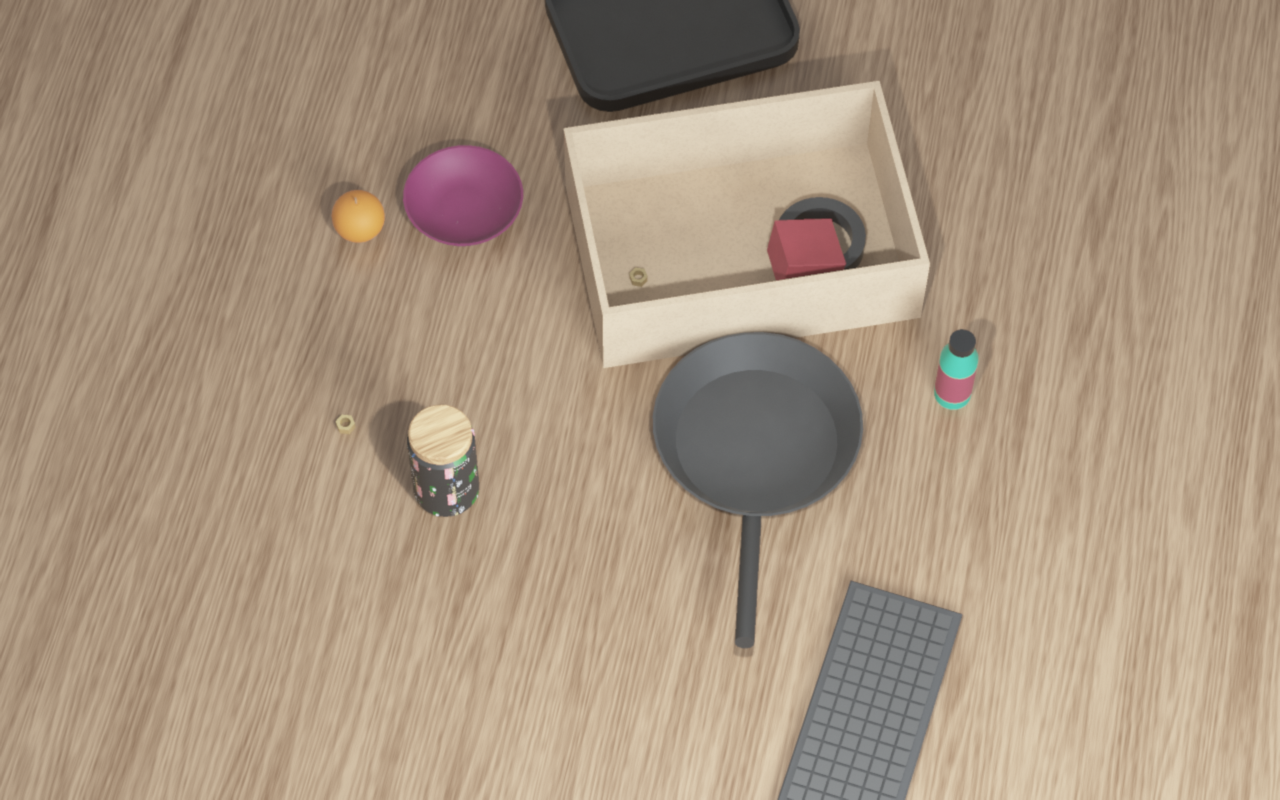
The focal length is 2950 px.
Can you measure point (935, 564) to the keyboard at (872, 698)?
approximately 0.19m

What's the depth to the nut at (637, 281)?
approximately 3.48m

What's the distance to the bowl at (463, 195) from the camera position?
approximately 3.55m

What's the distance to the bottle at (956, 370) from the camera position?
approximately 3.34m

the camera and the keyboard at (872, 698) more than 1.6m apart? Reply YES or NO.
YES

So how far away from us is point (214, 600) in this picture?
approximately 3.29m

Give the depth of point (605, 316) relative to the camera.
approximately 3.34m

